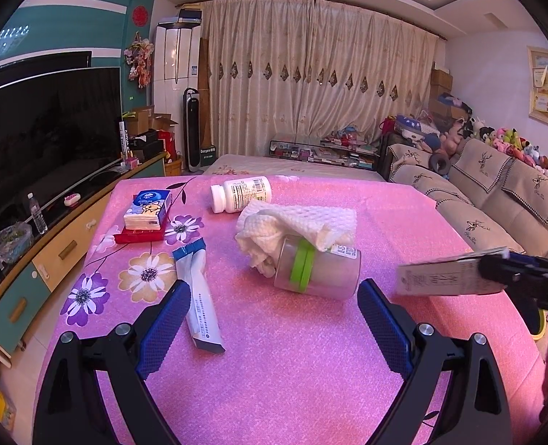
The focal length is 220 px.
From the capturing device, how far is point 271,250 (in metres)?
0.186

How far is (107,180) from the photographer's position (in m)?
1.210

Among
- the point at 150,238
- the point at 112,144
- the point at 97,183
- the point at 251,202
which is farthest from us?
the point at 112,144

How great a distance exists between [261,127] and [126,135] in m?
1.636

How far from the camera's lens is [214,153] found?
2.511m

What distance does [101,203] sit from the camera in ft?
3.683

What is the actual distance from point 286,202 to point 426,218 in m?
0.268

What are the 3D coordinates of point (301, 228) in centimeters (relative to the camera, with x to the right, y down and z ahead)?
(2.2, 0.5, 17.7)

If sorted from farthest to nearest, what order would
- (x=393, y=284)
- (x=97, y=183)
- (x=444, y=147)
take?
(x=444, y=147), (x=97, y=183), (x=393, y=284)

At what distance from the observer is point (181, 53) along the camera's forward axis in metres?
1.709

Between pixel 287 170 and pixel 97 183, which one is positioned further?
pixel 287 170

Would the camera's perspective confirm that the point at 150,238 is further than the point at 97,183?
No

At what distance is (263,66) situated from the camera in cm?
217.7

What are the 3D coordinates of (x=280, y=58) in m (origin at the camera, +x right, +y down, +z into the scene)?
(0.086, -1.960, 2.126)

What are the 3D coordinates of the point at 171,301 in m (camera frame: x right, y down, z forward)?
(-0.045, 0.035, 0.086)

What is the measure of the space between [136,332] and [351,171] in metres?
2.416

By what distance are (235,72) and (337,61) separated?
1.223 m

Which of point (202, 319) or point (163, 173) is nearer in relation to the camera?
point (202, 319)

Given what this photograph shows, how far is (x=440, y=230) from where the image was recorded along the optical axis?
0.321m

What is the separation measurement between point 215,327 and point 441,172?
2327mm

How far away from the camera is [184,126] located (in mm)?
2058

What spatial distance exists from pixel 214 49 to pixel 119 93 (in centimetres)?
141.2

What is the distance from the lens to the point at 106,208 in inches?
11.61
